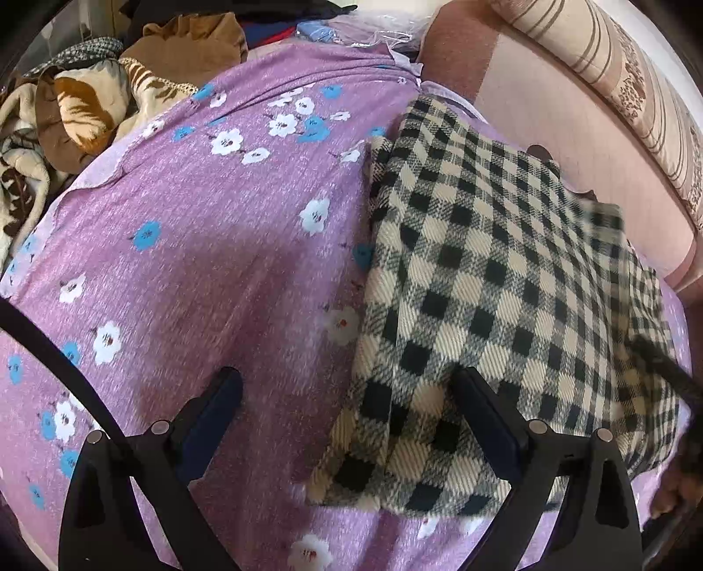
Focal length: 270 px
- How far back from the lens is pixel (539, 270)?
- 13 centimeters.
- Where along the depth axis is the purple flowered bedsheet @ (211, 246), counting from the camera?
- 14 centimeters.
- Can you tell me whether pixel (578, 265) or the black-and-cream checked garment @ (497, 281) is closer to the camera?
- The black-and-cream checked garment @ (497, 281).
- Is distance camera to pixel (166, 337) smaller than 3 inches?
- No.
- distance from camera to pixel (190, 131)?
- 17 centimeters.
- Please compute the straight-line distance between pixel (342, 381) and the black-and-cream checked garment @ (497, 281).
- 9 centimeters.
